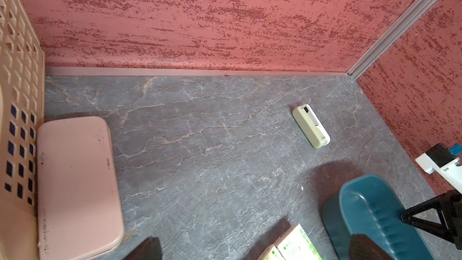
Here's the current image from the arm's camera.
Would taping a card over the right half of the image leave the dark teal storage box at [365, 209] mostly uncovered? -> No
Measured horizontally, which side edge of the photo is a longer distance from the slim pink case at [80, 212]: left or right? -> Right
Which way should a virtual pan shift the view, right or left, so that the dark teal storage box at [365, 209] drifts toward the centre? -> Right
